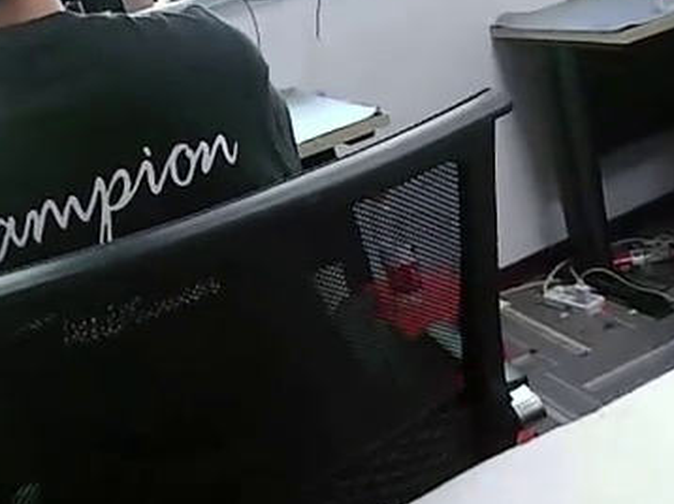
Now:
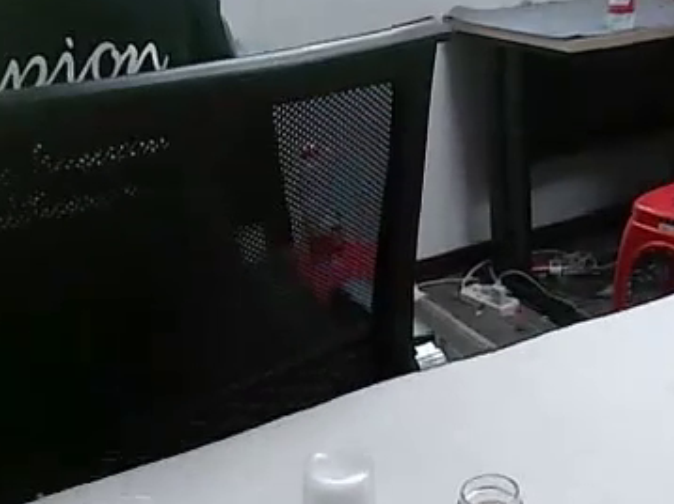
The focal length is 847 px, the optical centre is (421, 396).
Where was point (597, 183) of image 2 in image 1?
[670, 161]
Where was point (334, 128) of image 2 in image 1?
[403, 205]
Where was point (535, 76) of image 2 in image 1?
[591, 68]
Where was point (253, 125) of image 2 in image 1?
[325, 218]
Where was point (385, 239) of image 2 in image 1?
[466, 300]
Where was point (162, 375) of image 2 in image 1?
[271, 462]
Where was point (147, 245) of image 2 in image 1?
[241, 346]
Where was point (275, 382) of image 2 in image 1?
[378, 452]
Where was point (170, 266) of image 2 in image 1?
[265, 361]
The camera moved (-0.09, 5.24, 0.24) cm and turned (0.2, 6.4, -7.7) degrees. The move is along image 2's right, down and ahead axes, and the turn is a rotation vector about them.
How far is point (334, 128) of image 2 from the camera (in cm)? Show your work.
In image 1: (403, 205)
Lens distortion: small
With the camera's turn undone = (403, 205) rotated by (-0.2, -6.4, 7.7) degrees = (334, 200)
Parallax in y = 200 − 128 = 72 px
Pixels from centre = 200 − 396 = -196 px
Depth = (focal length × move down − pixels from centre × move ahead) ÷ parallax = (847 × 5.24 − (-196) × 0.24) ÷ 72 = (4438.28 − (-47.04)) ÷ 72 = 4485.32 ÷ 72 = 62.3 cm
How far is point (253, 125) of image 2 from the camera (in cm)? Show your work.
In image 1: (325, 218)
Lens distortion: small
With the camera's turn undone = (325, 218) rotated by (-0.2, -6.4, 7.7) degrees = (253, 200)
Parallax in y = 200 − 125 = 75 px
Pixels from centre = 200 − 396 = -196 px
Depth = (focal length × move down − pixels from centre × move ahead) ÷ parallax = (847 × 5.24 − (-196) × 0.24) ÷ 75 = (4438.28 − (-47.04)) ÷ 75 = 4485.32 ÷ 75 = 59.8 cm
